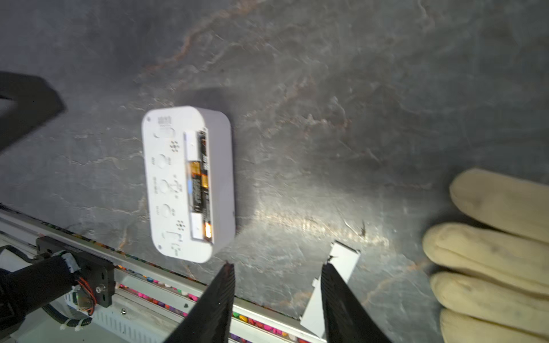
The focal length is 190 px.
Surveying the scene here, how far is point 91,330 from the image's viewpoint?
336 mm

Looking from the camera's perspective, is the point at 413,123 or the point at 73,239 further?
the point at 73,239

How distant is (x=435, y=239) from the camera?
0.147 meters

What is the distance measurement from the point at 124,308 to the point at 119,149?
0.230 m

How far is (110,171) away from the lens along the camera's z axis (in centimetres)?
28.1

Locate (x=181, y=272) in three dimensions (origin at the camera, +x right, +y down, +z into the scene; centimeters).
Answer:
(-12.6, 13.1, 25.5)

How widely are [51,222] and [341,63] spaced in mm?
529

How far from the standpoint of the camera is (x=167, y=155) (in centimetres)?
18.2

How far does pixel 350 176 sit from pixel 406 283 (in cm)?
10.0

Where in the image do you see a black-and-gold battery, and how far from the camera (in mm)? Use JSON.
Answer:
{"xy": [204, 184], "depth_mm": 172}

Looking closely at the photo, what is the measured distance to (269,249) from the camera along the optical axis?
0.210 metres

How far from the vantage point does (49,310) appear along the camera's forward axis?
31.1cm

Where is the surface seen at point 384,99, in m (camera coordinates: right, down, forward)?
(0.090, -0.052, 0.161)

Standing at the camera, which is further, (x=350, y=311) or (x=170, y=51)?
(x=170, y=51)

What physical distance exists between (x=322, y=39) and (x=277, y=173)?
0.399 feet

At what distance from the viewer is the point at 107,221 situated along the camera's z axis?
29.5 centimetres

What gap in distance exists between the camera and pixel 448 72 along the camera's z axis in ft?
0.478

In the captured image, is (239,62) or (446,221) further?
(239,62)
